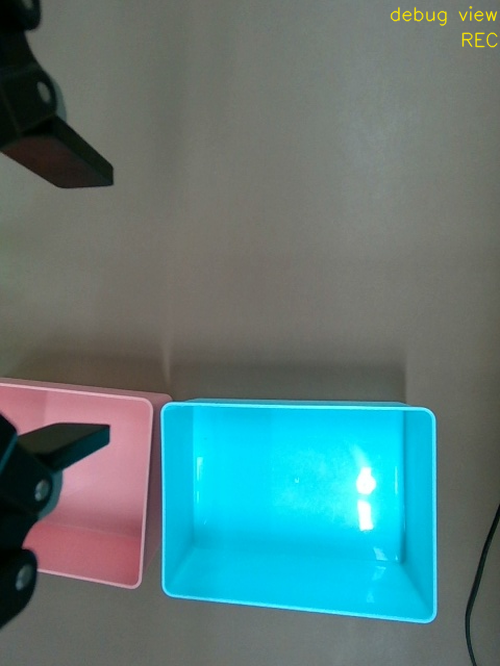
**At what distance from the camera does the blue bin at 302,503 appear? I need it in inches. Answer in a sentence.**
The camera is 21.2 inches from the blue bin at 302,503.

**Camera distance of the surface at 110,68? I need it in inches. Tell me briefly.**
Roughly 22.9 inches from the viewpoint.

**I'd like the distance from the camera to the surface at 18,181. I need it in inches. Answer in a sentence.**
I'd say 24.0 inches.

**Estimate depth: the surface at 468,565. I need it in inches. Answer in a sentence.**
The depth is 19.7 inches.

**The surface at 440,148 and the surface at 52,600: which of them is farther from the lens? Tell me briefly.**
The surface at 52,600, by depth.

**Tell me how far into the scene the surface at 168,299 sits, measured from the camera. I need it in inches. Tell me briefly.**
About 22.1 inches.

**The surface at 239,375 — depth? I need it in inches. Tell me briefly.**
Roughly 21.4 inches.

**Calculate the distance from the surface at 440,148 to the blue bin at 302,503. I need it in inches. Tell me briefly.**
About 19.3 inches.

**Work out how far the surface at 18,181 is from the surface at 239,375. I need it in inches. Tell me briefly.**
About 17.7 inches.

